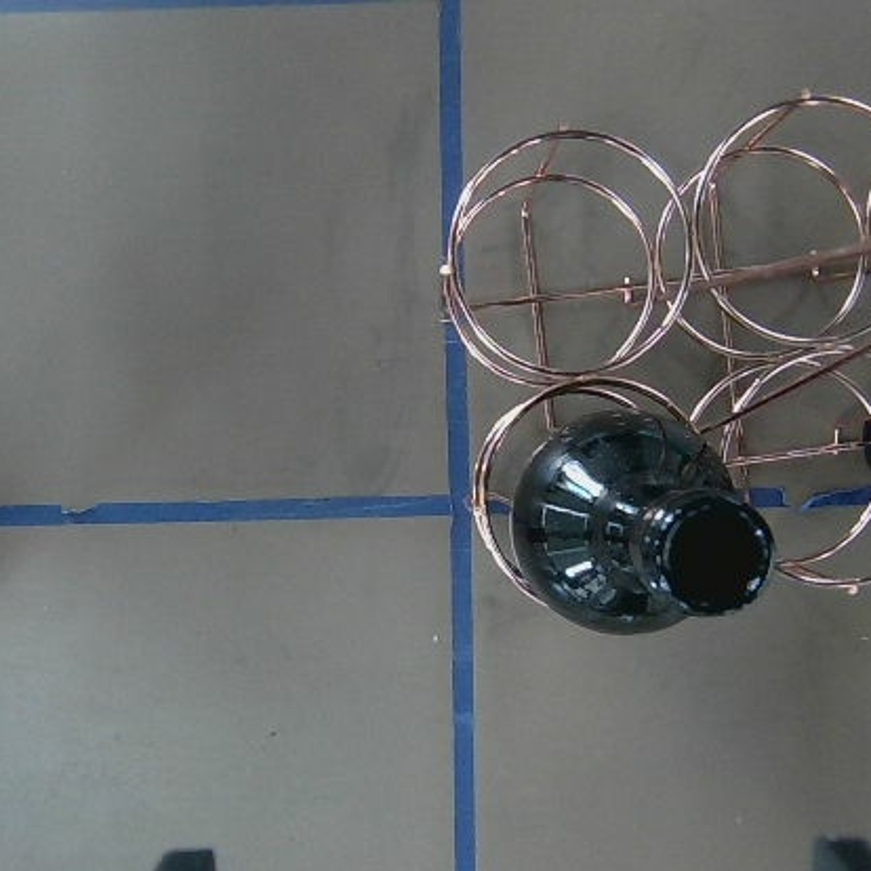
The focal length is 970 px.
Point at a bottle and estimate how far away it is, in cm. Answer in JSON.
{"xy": [634, 535], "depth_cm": 23.2}
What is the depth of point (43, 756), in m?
0.47
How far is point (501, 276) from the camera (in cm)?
45.7
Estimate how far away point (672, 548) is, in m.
0.21
